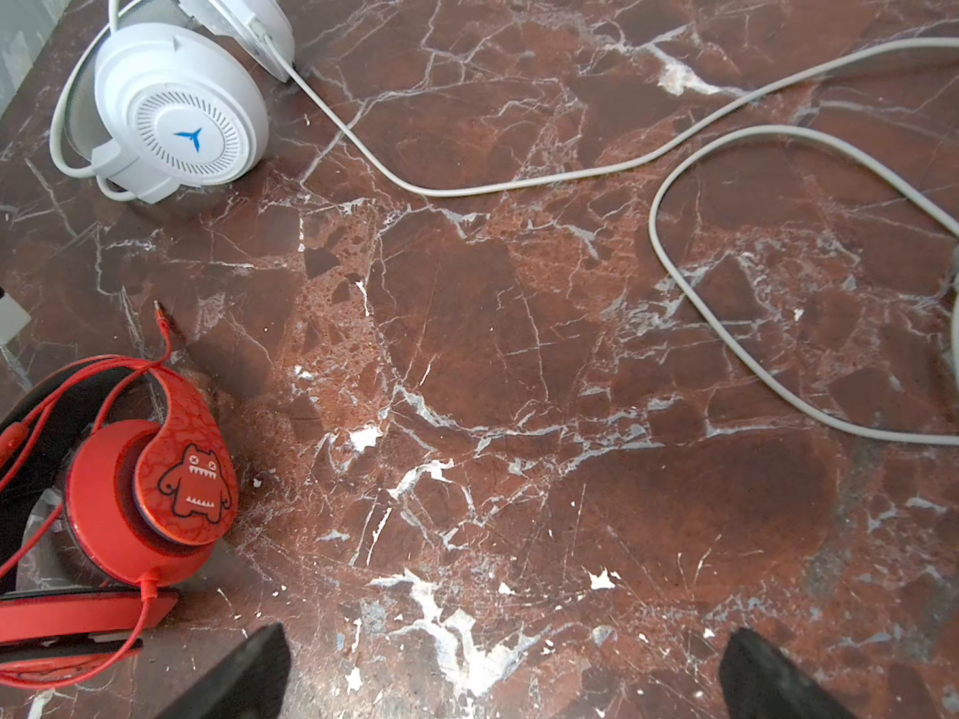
the white headphones @ (159, 110) L/R of the jaws: left
finger-to-red headphones @ (151, 478) gap (cm): 21.9
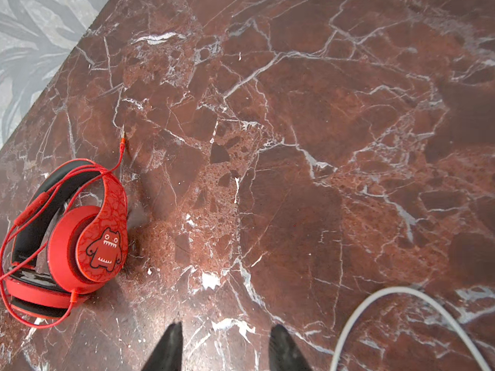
the red headphones @ (86, 245) L/R of the jaws: left
